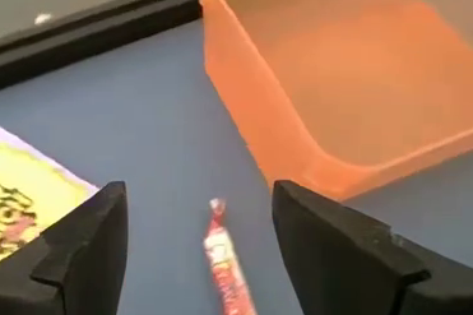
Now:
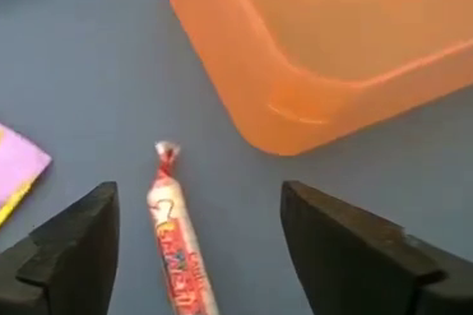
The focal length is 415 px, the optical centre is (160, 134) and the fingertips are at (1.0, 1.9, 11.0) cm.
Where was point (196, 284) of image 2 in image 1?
[246, 310]
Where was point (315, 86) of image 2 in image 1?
[339, 169]
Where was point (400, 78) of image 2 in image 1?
[397, 167]
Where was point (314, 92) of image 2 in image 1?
[337, 173]
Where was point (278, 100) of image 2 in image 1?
[309, 173]
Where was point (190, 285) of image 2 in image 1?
[241, 311]
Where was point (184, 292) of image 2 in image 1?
out of view
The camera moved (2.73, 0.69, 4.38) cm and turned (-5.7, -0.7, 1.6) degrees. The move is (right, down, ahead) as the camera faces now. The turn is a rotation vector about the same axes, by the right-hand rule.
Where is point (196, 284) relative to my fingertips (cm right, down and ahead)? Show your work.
Match in image 1: (246, 310)
Lens distortion: small
With the camera's turn undone = (246, 310) rotated by (5.7, 0.7, -1.6) degrees = (252, 261)
Shift in x = 252 - 196 = 56 px
Pixels from centre = 252 - 160 = 92 px
Depth = (focal length * move right - pixels from centre * move ahead) / shift = (415 * 2.73 - 92 * 4.38) / 56 = (1132.95 - 402.96) / 56 = 729.99 / 56 = 13.0 cm
Right of the camera = (x - centre x) * depth / focal length = (196 - 160) * 13.0 / 415 = 1.1 cm
Down from the camera = (y - centre y) * depth / focal length = (284 - 134) * 13.0 / 415 = 4.7 cm
From the fingertips = (right, down, depth) - fingertips = (1.1, 4.7, 13.0) - (1.0, 1.9, 11.0) = (0.1, 2.8, 2.0) cm
Between the fingers? no
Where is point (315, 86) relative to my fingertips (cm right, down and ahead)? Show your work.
Match in image 1: (339, 169)
Lens distortion: small
With the camera's turn undone = (339, 169) rotated by (5.7, 0.7, -1.6) degrees = (345, 123)
Shift in y = 123 - 86 = 37 px
Pixels from centre = 123 - 134 = -11 px
Depth = (focal length * move down - pixels from centre * move ahead) / shift = (415 * 0.69 - (-11) * 4.38) / 37 = (286.35 - (-48.18)) / 37 = 334.53 / 37 = 9.0 cm
Right of the camera = (x - centre x) * depth / focal length = (315 - 160) * 9.0 / 415 = 3.4 cm
Down from the camera = (y - centre y) * depth / focal length = (86 - 134) * 9.0 / 415 = -1.0 cm
From the fingertips = (right, down, depth) - fingertips = (3.4, -1.0, 9.0) - (1.0, 1.9, 11.0) = (2.4, -2.9, -2.0) cm
Between the fingers? no
